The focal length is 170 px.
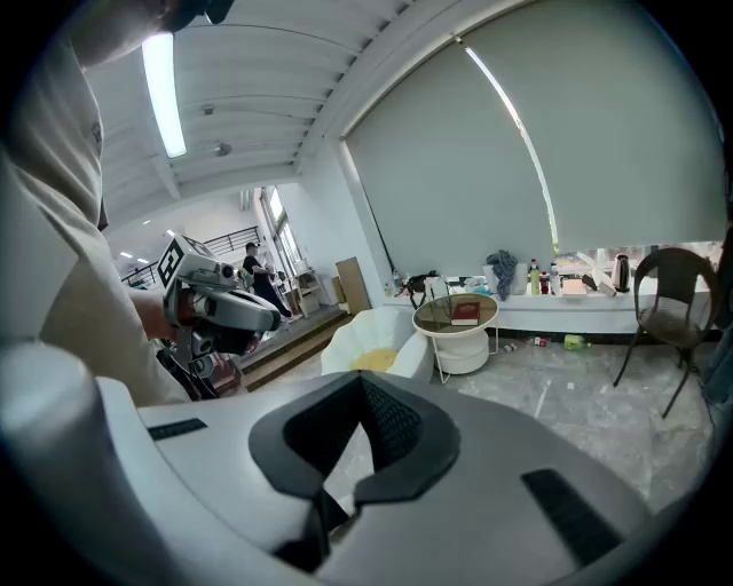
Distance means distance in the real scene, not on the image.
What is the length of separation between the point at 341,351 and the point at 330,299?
6.289 feet

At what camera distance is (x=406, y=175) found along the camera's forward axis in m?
1.580

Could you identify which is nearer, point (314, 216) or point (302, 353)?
point (302, 353)

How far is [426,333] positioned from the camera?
3.482 ft

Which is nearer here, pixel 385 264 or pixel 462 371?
pixel 462 371

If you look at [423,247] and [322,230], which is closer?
[423,247]

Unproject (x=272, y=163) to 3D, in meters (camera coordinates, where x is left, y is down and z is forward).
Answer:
(1.531, -2.138, 2.327)

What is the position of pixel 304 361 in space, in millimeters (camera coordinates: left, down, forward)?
(799, 947, 2175)

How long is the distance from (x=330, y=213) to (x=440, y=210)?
5.359ft

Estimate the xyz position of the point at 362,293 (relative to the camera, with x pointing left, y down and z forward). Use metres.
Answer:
(0.018, 0.044, 2.645)

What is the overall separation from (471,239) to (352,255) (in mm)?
1584

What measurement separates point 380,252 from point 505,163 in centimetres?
162.7

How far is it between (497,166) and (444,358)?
4.856 feet

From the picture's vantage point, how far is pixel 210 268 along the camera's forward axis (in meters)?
0.199

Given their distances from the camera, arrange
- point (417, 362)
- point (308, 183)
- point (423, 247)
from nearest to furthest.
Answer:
point (417, 362) < point (423, 247) < point (308, 183)

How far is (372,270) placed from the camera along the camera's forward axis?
2.255 metres

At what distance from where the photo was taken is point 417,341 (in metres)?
1.169

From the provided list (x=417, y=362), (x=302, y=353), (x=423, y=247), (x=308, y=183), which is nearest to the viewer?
(x=417, y=362)

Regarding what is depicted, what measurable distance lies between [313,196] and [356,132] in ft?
4.120

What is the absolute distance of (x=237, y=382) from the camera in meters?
1.920

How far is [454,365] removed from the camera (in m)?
1.090

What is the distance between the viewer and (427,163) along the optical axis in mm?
1352

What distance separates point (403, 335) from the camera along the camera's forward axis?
54.53 inches
